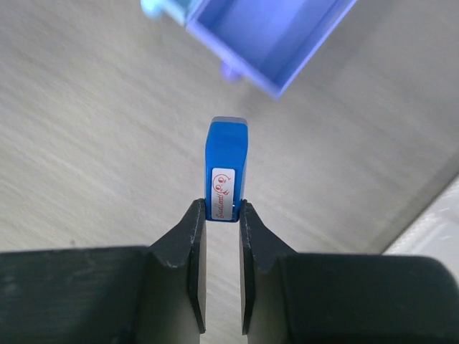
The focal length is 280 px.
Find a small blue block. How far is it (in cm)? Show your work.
Location: (226, 145)
Endpoints: (205, 168), (244, 170)
Apparent size = √((244 − 205)² + (170 − 168)²) = 39 px
Real size ≈ 1.7 cm
Distance from the camera = focal length × real size / apparent size = 280 × 1.7 / 39 = 12.2 cm
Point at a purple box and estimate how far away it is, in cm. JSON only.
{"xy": [265, 39], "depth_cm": 23.3}
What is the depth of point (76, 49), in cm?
24.9
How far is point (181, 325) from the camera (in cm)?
6.8
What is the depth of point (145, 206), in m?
0.295
